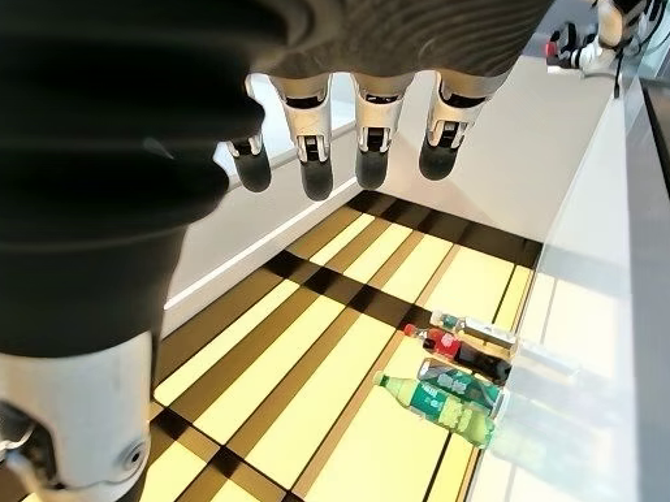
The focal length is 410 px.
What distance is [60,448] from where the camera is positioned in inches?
2.25

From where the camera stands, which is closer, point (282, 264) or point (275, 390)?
point (275, 390)

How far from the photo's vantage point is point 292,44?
2.62 inches

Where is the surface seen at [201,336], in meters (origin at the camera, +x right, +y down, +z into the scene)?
(-0.340, 0.214, 1.008)

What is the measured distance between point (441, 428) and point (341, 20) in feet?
2.90

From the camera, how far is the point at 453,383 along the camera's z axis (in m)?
0.82

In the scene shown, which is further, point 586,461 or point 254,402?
point 254,402

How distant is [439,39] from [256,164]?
0.11 metres

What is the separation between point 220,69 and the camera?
57mm

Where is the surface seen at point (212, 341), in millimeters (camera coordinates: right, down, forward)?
(-306, 224, 995)

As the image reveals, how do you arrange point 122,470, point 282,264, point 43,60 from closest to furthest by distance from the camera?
point 43,60, point 122,470, point 282,264

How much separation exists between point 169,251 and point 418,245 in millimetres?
1395

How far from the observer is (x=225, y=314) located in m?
1.08

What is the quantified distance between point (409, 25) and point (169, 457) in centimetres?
86.5

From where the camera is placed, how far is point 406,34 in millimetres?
77

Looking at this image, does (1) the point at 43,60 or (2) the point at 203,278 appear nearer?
(1) the point at 43,60

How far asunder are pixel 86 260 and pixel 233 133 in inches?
1.12

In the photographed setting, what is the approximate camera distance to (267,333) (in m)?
1.04

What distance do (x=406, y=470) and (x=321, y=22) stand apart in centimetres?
82.7

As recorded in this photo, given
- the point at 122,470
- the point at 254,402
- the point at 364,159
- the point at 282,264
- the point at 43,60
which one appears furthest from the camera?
the point at 282,264

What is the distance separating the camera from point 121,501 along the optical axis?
0.237 ft

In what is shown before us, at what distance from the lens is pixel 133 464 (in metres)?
0.07

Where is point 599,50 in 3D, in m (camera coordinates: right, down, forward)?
(0.576, -0.436, 0.977)
